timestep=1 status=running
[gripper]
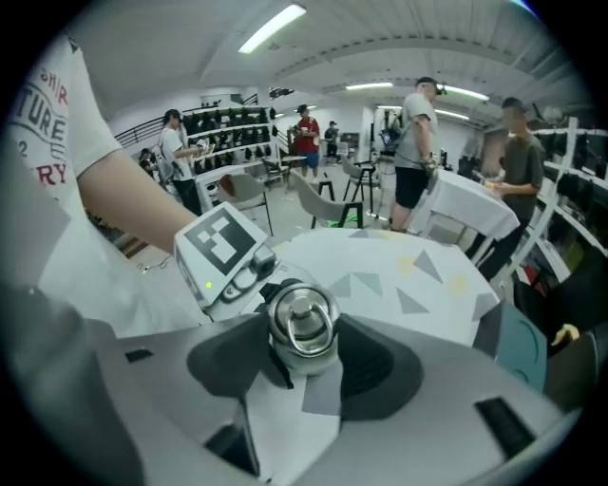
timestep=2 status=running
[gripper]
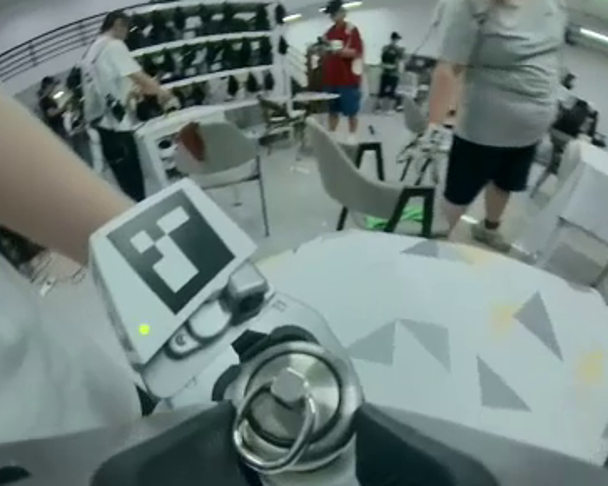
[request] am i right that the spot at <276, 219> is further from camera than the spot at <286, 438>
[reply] Yes.
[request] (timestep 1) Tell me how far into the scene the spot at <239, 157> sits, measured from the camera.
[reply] 8.5 feet.
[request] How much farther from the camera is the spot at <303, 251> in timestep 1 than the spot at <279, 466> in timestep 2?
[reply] 0.9 feet.
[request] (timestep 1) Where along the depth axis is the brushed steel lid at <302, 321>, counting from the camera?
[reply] 0.3 feet.
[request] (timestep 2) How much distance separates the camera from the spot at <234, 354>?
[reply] 0.5 feet.
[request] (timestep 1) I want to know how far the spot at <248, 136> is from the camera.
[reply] 7.9 feet.
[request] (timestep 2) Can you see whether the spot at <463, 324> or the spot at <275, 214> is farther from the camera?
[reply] The spot at <275, 214>.
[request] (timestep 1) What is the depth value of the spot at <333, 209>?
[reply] 2.6 feet.
